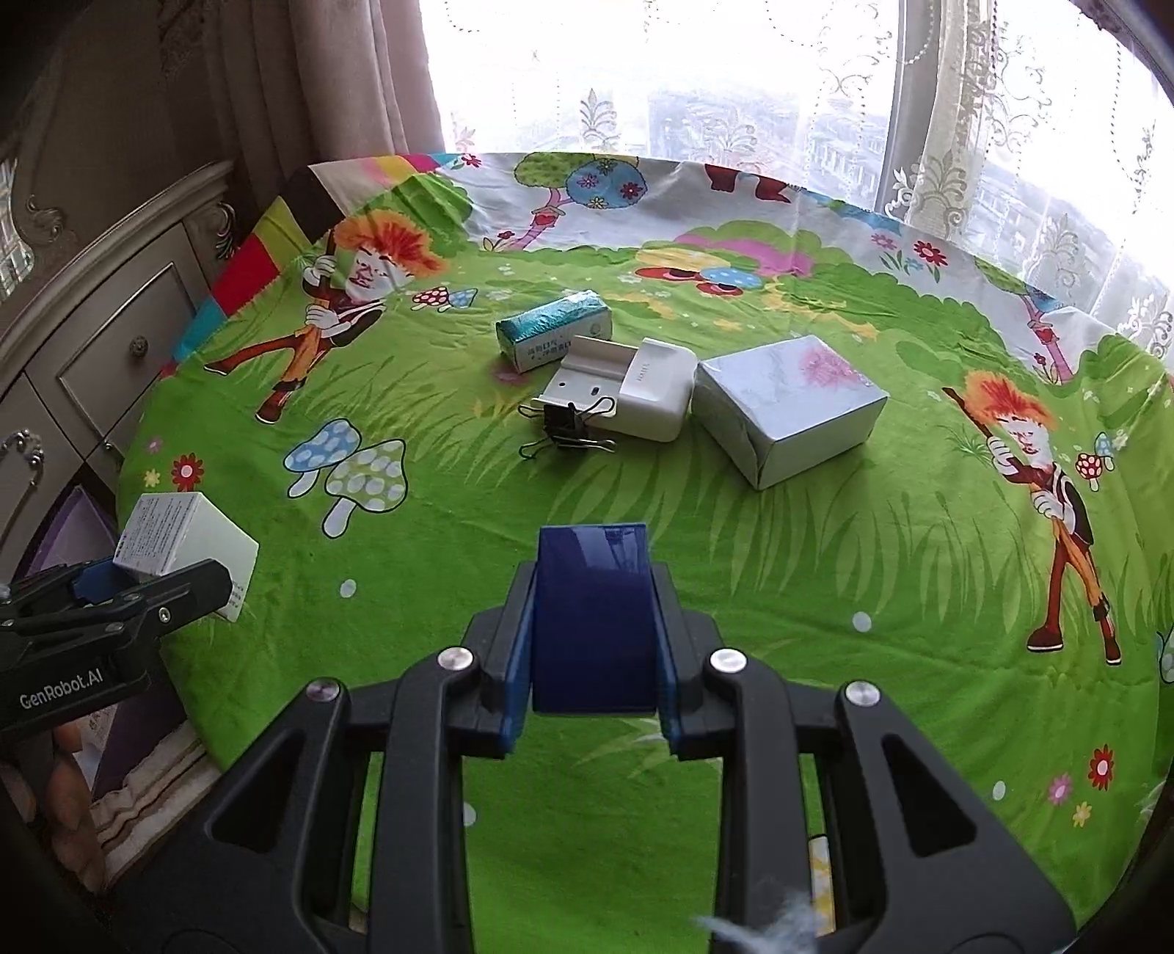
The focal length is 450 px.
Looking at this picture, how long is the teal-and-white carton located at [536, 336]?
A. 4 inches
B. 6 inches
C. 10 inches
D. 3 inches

D.

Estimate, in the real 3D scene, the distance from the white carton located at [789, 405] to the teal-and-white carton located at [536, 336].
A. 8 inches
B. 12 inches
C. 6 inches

C.

